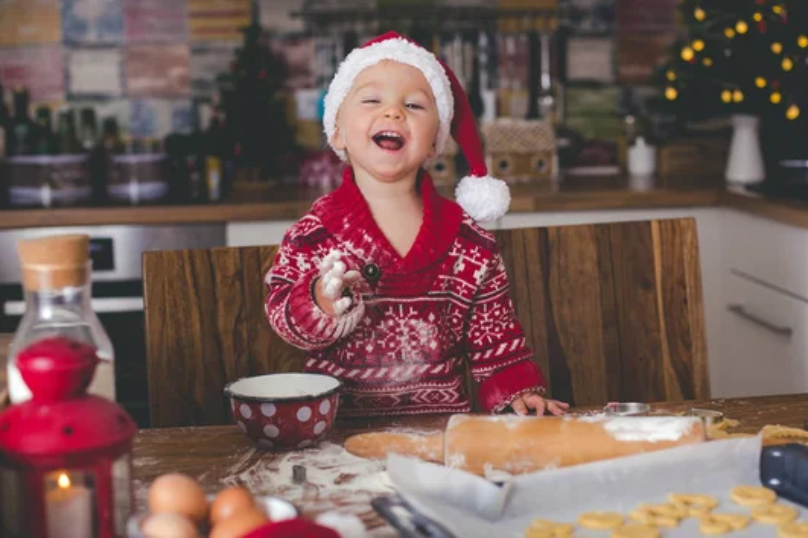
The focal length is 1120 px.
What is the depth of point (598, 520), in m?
0.843
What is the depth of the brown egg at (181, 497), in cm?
73.0
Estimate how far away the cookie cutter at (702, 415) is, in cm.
107.4
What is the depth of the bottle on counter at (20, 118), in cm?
288.0
